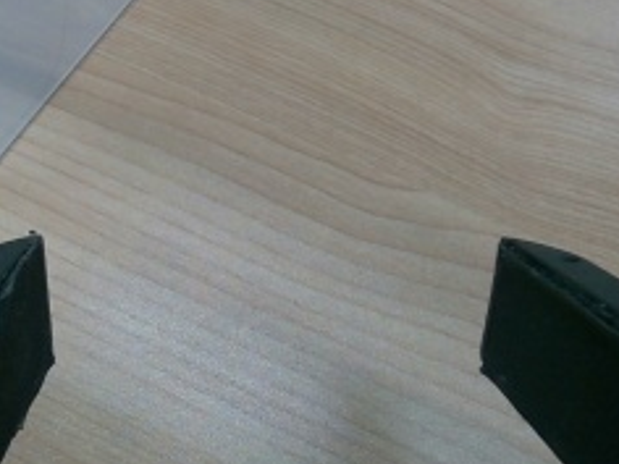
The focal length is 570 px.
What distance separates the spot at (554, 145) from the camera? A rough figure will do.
Somewhere near 0.18 metres.
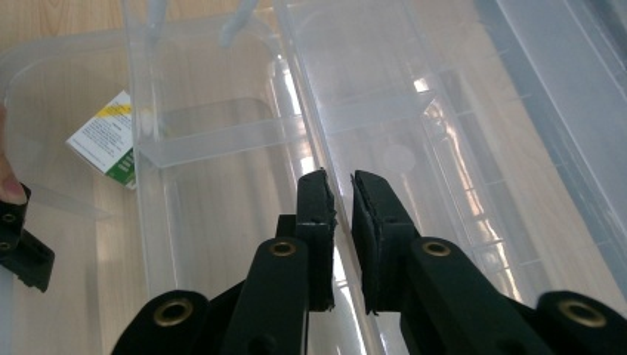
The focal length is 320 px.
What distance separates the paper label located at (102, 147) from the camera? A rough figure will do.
Somewhere near 0.25 metres.
